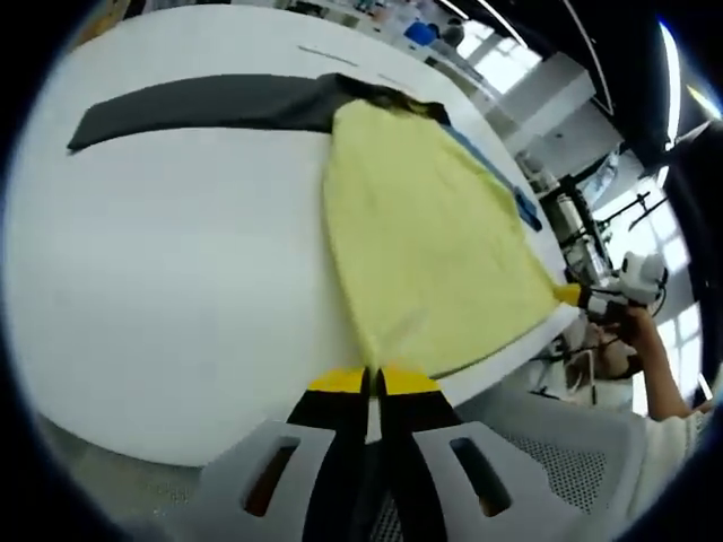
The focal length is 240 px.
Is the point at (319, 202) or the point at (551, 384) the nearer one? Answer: The point at (319, 202).
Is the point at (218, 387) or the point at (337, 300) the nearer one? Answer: The point at (218, 387).
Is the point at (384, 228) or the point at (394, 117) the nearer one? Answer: The point at (384, 228).
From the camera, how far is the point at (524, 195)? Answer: About 0.491 m.
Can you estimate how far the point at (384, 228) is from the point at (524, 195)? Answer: About 0.495 m.
